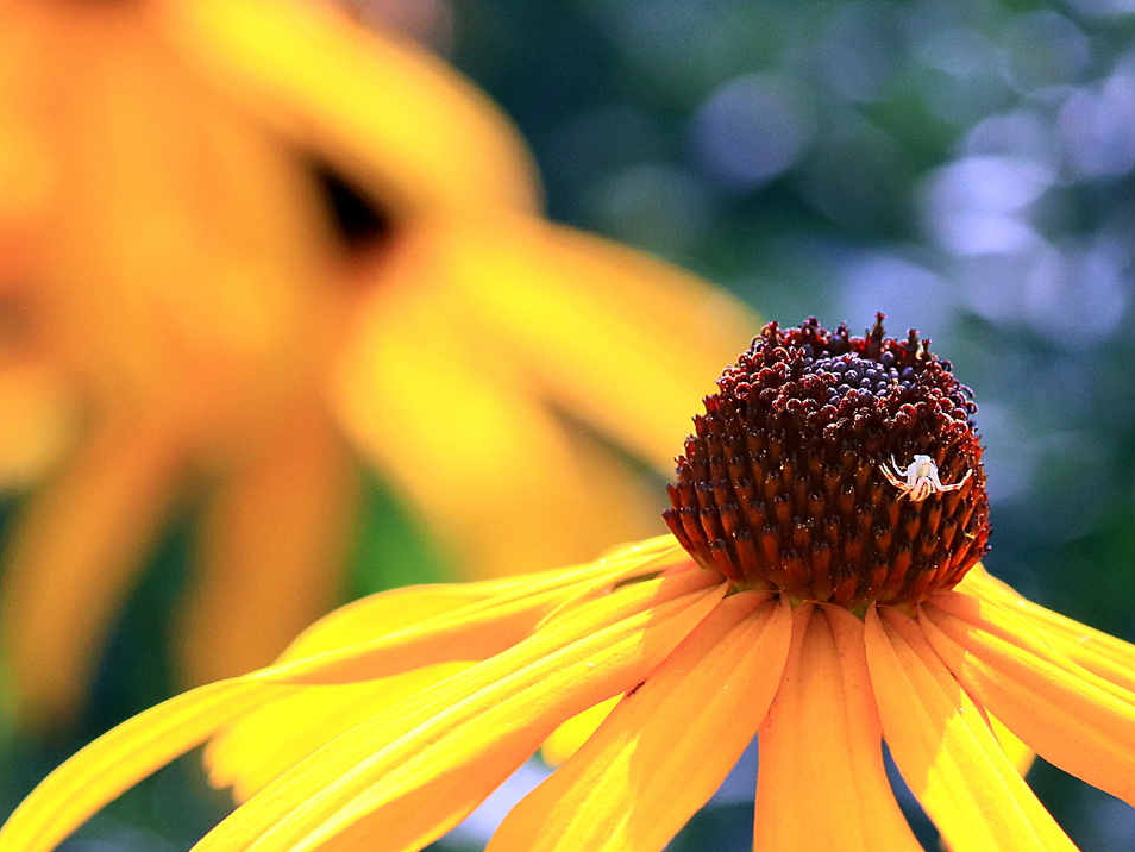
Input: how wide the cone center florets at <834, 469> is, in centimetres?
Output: 1.8
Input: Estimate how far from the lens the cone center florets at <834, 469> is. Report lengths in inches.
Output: 5.9
